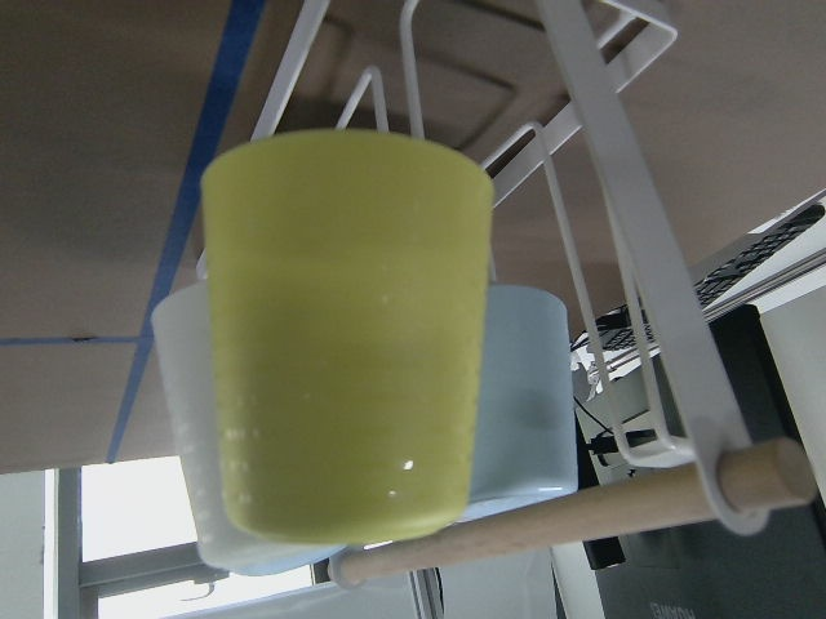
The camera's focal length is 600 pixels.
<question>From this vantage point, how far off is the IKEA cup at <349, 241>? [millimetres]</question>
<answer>Approximately 121 mm.</answer>
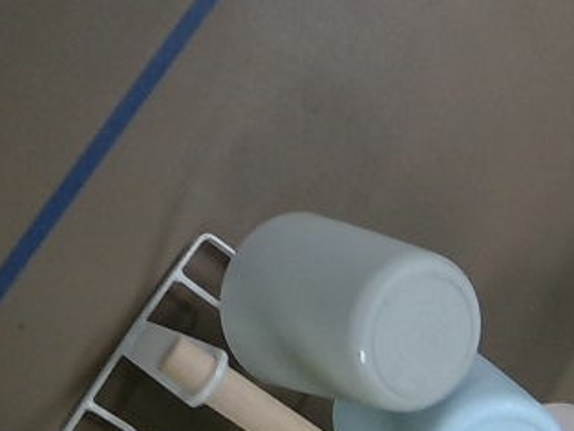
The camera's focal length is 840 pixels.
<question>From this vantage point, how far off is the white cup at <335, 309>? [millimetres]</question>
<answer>Approximately 292 mm.</answer>
